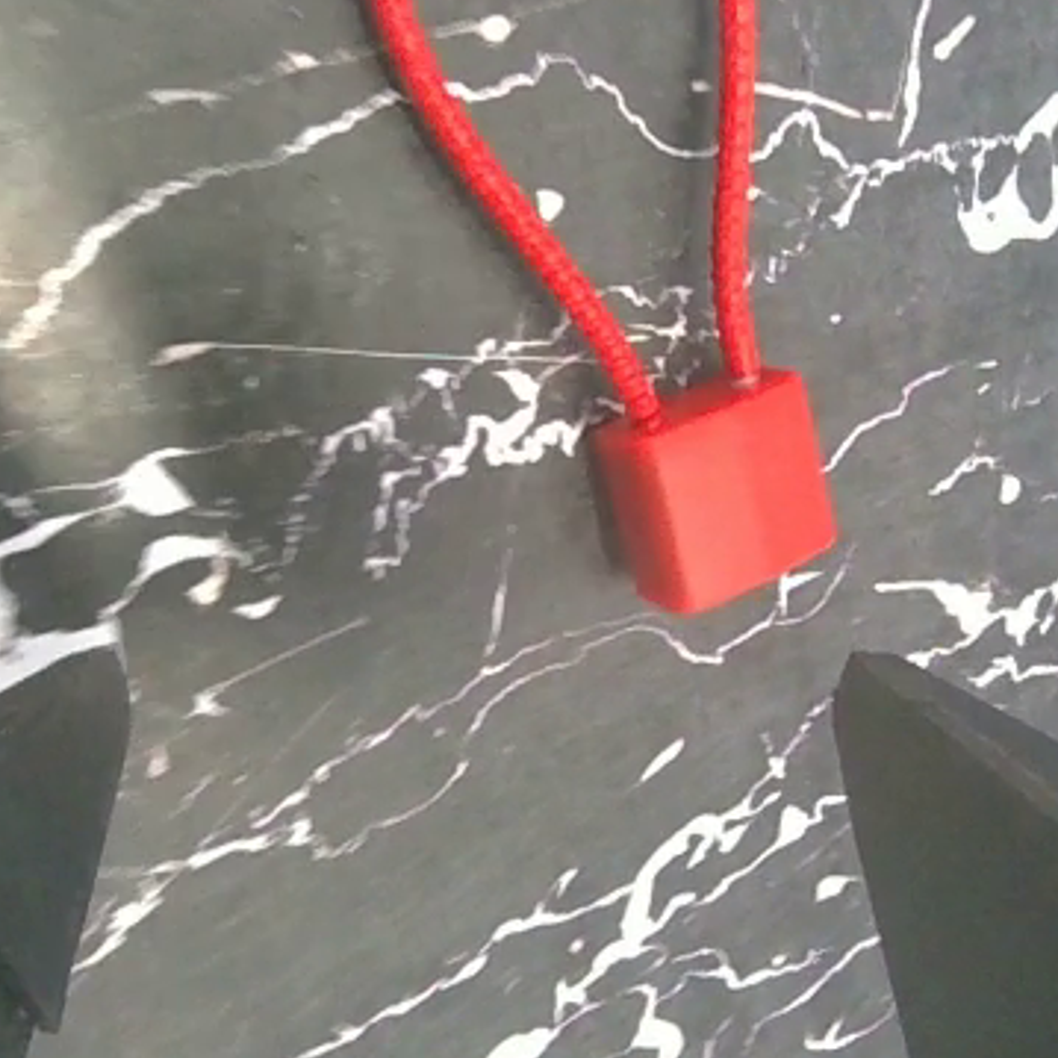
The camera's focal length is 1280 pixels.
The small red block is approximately 3.5 centimetres in width.
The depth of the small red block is 20.1 centimetres.
